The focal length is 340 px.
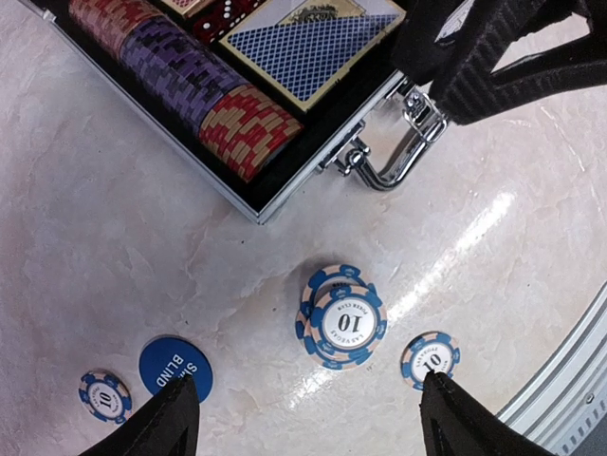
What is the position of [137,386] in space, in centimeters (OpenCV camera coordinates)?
(-11.0, 10.4, 18.7)

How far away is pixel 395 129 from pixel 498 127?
0.075 m

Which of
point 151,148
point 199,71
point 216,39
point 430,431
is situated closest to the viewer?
point 430,431

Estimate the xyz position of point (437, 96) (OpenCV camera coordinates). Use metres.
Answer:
(0.035, -0.034, 0.078)

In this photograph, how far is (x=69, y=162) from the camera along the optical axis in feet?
0.598

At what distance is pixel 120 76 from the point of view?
150 millimetres

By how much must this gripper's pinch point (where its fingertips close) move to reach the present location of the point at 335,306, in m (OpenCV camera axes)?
(0.014, -0.012, 0.071)

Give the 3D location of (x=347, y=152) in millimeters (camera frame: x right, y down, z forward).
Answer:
(21, -37, 159)

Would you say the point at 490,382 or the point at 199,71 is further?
the point at 490,382

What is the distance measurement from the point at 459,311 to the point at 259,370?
12.8 cm

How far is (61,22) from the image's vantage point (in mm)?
147

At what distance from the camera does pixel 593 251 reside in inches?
7.60

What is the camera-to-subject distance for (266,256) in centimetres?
18.7

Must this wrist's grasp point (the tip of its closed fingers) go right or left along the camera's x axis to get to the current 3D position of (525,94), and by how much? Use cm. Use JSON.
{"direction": "right", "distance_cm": 6.0}

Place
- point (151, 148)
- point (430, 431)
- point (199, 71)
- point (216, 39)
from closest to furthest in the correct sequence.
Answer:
point (430, 431) < point (199, 71) < point (216, 39) < point (151, 148)

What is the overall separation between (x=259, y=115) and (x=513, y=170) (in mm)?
165

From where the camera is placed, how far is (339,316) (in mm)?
165

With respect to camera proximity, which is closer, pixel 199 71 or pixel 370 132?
pixel 199 71

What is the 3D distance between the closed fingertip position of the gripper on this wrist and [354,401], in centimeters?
11.6

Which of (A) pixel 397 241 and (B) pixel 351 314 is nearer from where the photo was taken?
(B) pixel 351 314

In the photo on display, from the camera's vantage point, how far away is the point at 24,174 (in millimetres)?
181

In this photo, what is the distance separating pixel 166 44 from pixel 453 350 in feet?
0.782

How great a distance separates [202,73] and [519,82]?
130 millimetres

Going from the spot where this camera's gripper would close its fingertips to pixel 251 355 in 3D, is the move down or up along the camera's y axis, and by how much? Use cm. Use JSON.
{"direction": "down", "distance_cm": 2.4}

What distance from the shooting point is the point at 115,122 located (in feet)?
0.599

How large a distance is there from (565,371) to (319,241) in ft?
0.746

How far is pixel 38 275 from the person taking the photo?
0.183 metres
